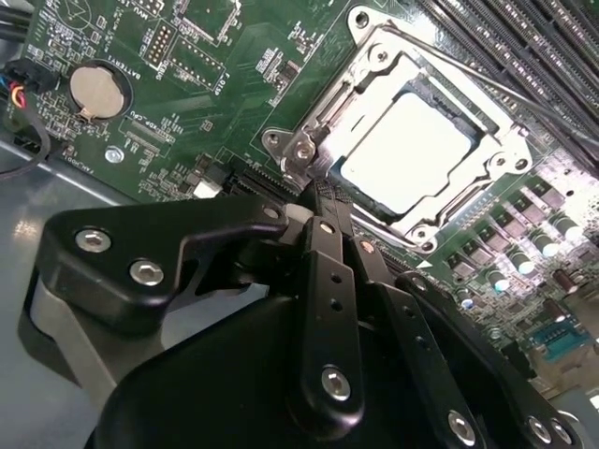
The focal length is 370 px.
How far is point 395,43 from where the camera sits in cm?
13.3

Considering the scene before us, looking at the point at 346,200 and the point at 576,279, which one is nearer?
the point at 346,200

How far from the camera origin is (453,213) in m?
0.17

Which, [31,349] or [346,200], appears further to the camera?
[346,200]

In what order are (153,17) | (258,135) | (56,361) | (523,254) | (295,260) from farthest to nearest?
1. (523,254)
2. (258,135)
3. (153,17)
4. (295,260)
5. (56,361)

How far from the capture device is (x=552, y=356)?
217mm

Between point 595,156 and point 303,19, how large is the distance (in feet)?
0.45

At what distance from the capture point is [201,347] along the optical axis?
0.215 ft

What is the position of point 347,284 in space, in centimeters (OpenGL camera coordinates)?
(1.2, -1.5, -9.2)

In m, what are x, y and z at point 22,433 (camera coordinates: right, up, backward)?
(-0.175, -0.134, -0.234)

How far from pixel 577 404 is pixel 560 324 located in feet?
0.14

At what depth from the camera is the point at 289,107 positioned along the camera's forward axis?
150mm

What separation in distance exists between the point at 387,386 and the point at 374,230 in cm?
11.1

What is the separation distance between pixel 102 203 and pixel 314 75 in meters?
0.11

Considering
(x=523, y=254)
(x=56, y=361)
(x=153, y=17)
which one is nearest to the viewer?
(x=56, y=361)

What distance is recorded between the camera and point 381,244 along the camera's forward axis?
0.611ft

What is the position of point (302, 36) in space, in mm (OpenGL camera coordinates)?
(2, 68, -136)

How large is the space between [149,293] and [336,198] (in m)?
0.10

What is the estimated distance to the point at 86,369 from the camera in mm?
66

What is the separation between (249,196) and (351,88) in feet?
0.20

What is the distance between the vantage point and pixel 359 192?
166 mm

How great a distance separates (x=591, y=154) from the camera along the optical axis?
157 mm

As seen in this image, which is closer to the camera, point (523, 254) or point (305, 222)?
point (305, 222)
